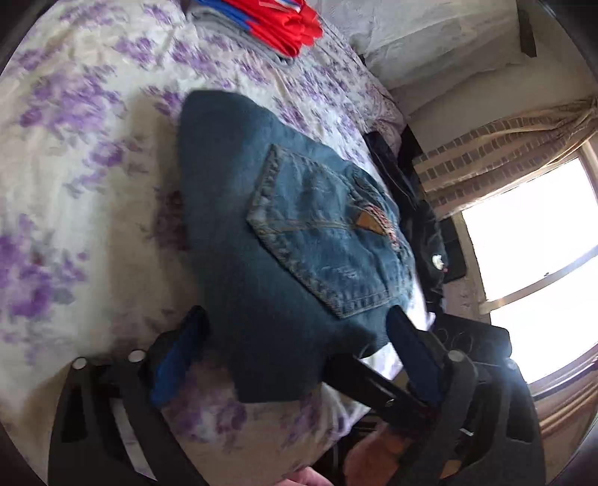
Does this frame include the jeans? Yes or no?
yes
